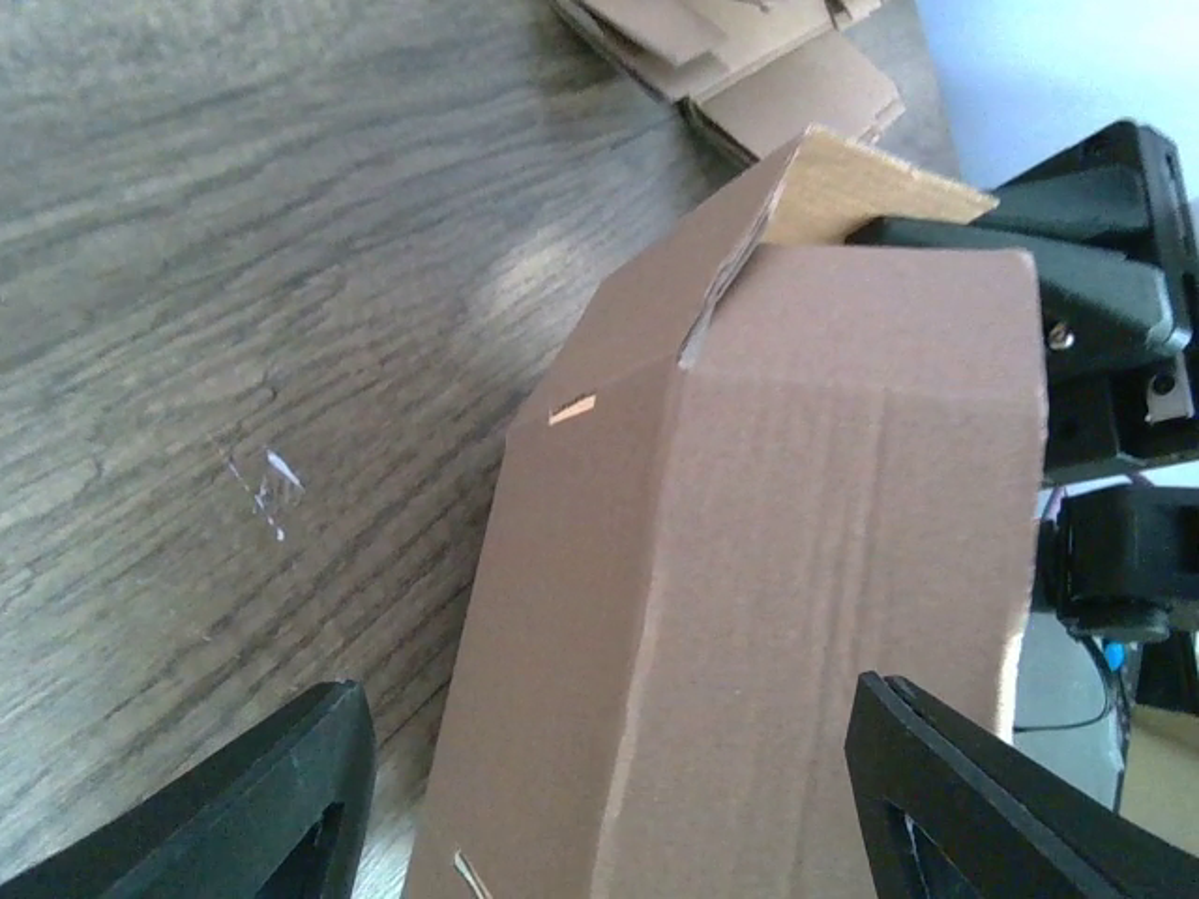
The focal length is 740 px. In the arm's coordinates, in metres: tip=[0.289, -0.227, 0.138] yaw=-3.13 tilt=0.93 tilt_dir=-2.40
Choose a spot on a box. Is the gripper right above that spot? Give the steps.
Box: at (772, 472)
Spot straight below the gripper: (251, 642)
Offset right in the image ≈ 0.035 m
Offset up in the image ≈ 0.035 m
Image right, in the arm's axes = (cos(yaw), sin(yaw)) = (cos(-3.13), sin(-3.13)) = (-1.000, -0.012)
Image up, in the arm's axes = (-sin(yaw), cos(yaw)) = (0.012, -1.000)
Move = offset right × image right + offset up × image up = 0.035 × (-1.000, -0.012) + 0.035 × (0.012, -1.000) = (-0.035, -0.035) m
Target = tip + move = (0.289, -0.227) + (-0.035, -0.035) = (0.254, -0.262) m
Distance to move = √((-0.035)² + (-0.035)²) = 0.049 m
Lined up (within 0.02 m)? 0.049 ≥ 0.02, so no
